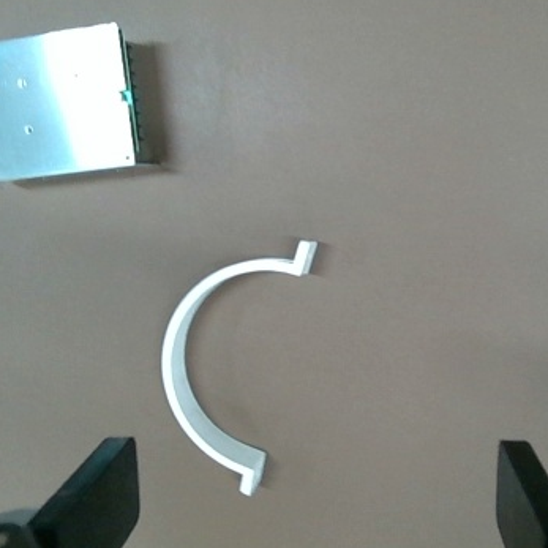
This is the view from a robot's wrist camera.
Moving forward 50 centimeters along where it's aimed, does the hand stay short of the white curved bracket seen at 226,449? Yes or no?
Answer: no
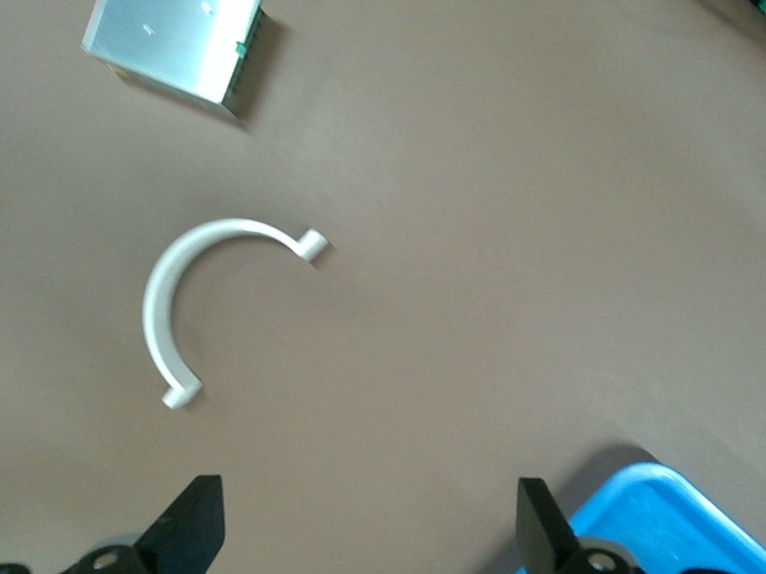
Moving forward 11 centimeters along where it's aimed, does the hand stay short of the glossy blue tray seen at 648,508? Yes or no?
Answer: yes
